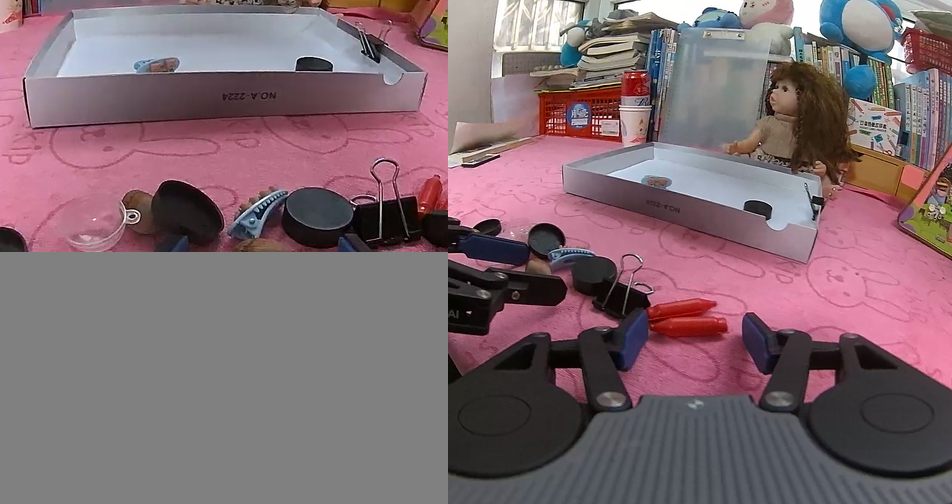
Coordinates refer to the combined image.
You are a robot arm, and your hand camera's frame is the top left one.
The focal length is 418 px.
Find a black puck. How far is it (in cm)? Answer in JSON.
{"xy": [319, 217], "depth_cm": 19.0}
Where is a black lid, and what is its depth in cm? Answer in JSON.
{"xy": [188, 211], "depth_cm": 18.1}
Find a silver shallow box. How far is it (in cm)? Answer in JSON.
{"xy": [224, 97], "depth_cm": 27.9}
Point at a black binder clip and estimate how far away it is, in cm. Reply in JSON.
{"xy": [386, 219], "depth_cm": 19.2}
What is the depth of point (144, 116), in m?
0.270
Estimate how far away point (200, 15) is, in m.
0.468
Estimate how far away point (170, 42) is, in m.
0.432
